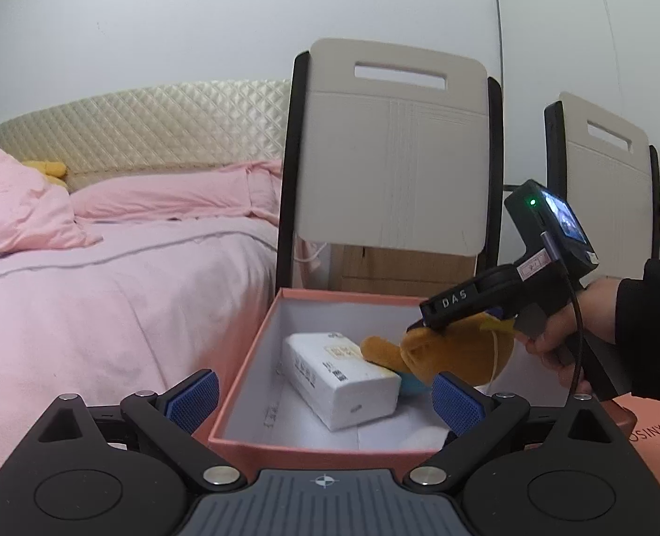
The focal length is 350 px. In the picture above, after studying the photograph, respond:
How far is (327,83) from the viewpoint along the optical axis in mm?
493

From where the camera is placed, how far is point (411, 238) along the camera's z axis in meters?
0.516

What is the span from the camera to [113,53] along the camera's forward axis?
3.754 ft

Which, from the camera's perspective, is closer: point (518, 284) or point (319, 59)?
point (518, 284)

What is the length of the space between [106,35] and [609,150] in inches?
75.24

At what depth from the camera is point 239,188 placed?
92.0 cm

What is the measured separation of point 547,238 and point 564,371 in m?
0.119

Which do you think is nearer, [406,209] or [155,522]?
[155,522]

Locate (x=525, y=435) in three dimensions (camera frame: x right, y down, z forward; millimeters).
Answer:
(56, 46, 79)

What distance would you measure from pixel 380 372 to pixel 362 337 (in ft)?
0.433

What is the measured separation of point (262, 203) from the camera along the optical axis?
919 millimetres

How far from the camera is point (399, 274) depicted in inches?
38.31

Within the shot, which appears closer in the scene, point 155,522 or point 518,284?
point 155,522

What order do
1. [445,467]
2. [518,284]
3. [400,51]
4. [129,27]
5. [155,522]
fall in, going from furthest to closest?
[129,27] > [400,51] > [518,284] > [445,467] > [155,522]

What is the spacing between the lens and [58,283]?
243 millimetres

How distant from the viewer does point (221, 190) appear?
897 millimetres

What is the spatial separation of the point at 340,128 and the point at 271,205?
486 millimetres

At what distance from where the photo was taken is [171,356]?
0.223 m

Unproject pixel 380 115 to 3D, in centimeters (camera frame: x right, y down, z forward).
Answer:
(7.7, -23.2, 49.7)

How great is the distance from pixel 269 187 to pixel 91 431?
1.012m

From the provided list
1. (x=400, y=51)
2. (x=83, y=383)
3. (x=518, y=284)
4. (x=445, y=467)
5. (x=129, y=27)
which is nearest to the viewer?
(x=445, y=467)

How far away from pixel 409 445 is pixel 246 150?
3.688 feet

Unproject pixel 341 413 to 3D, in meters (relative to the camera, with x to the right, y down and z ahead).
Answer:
(0.012, 0.152, 0.345)
